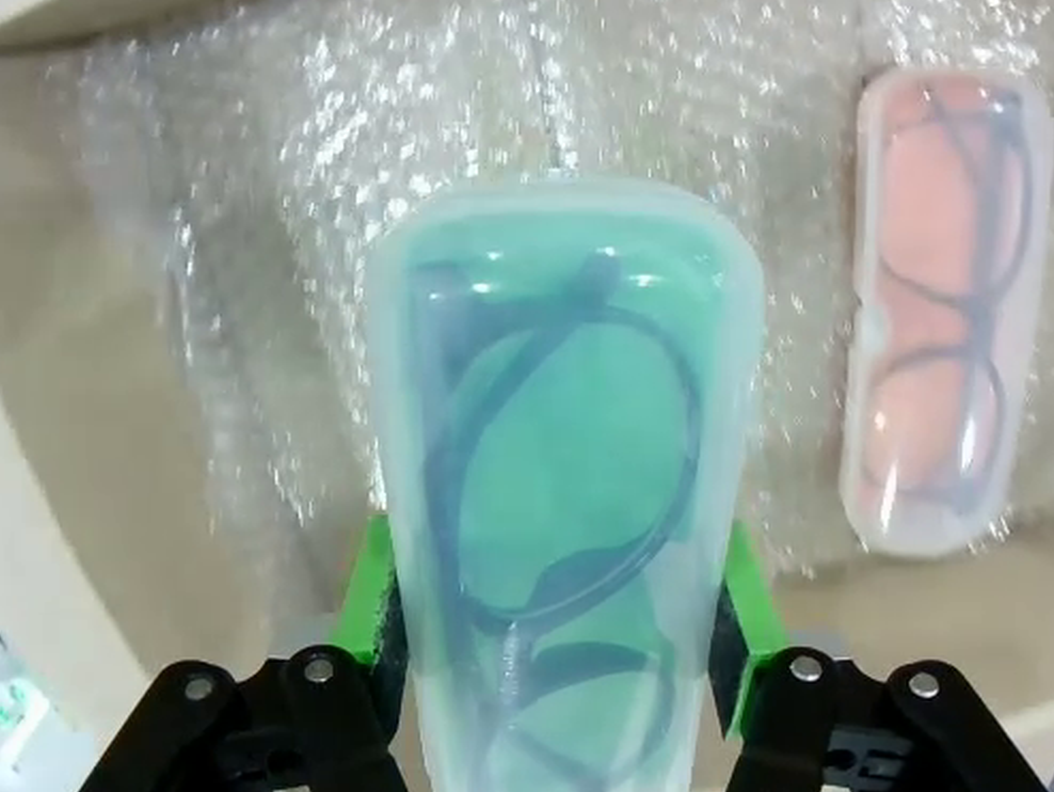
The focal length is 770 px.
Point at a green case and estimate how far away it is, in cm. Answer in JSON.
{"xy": [562, 549], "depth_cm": 12.6}
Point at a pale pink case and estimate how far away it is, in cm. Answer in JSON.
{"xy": [944, 304], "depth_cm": 22.2}
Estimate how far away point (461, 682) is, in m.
0.133
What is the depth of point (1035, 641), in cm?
23.4
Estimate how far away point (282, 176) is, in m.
0.224
